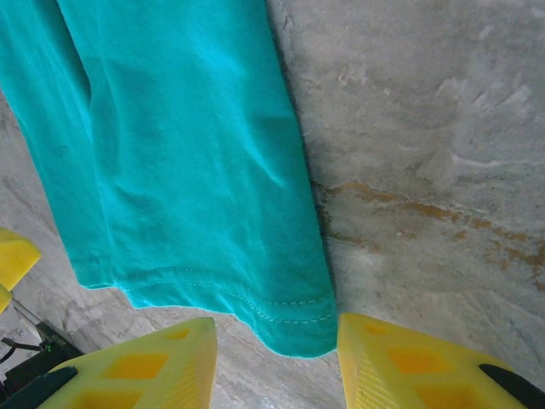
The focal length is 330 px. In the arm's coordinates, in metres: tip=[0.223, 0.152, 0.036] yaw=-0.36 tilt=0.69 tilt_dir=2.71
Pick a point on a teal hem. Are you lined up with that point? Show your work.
Teal hem: at (281, 319)
Going straight down, the gripper lands at: (303, 306)
Offset right in the image ~ -0.006 m
Offset up in the image ~ -0.007 m
Image right, in the arm's axes = (cos(yaw), sin(yaw)) = (cos(-0.36), sin(-0.36)) = (0.936, -0.352)
Image up, in the arm's axes = (-sin(yaw), cos(yaw)) = (0.352, 0.936)
Move = offset right * image right + offset up * image up = -0.006 * (0.936, -0.352) + (-0.007) * (0.352, 0.936) = (-0.008, -0.004) m
Goal = tip + move = (0.223, 0.152) + (-0.008, -0.004) = (0.215, 0.148) m
Distance to move = sqrt((-0.008)**2 + (-0.004)**2) = 0.009 m
Lined up (within 0.02 m)? 0.009 < 0.02, so yes
